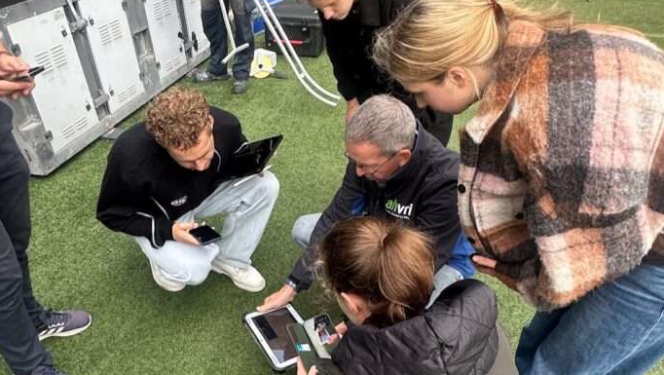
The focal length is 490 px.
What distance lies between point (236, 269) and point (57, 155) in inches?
69.0

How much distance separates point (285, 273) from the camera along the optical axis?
104 inches

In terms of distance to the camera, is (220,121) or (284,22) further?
(284,22)

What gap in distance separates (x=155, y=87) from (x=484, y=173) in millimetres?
3809

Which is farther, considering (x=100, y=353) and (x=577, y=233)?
(x=100, y=353)

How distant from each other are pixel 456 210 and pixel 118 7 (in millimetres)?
3110

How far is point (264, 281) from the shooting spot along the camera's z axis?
2.52m

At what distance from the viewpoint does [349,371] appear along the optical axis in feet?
3.80

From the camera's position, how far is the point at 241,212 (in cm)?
248

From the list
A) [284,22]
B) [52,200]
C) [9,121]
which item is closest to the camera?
[9,121]

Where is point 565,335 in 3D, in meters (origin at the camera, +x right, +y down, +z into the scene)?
(0.64, 0.41, 1.43)

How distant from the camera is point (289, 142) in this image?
3.77 metres

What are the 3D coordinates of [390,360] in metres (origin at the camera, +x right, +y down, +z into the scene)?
(0.13, 0.38, 1.09)

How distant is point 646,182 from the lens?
101 cm

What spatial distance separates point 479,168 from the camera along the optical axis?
3.91ft

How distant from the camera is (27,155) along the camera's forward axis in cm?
313

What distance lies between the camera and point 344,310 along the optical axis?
136cm

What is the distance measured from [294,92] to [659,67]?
3743mm

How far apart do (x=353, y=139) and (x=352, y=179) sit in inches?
16.5

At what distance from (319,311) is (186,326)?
65 cm

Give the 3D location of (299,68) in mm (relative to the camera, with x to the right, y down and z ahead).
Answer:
(-338, -1191, 4964)

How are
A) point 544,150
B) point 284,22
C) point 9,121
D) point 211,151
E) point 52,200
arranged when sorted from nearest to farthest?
1. point 544,150
2. point 9,121
3. point 211,151
4. point 52,200
5. point 284,22
